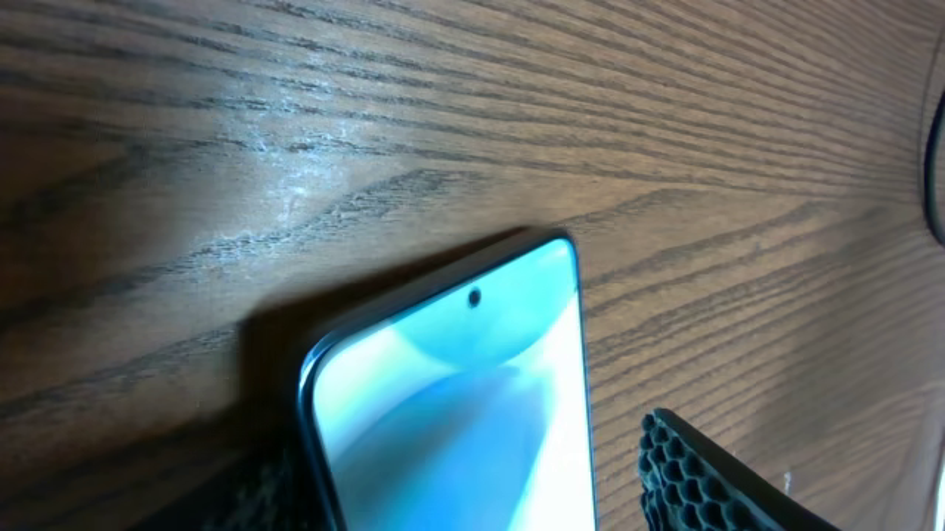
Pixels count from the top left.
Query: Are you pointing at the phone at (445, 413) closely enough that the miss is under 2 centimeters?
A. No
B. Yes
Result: B.
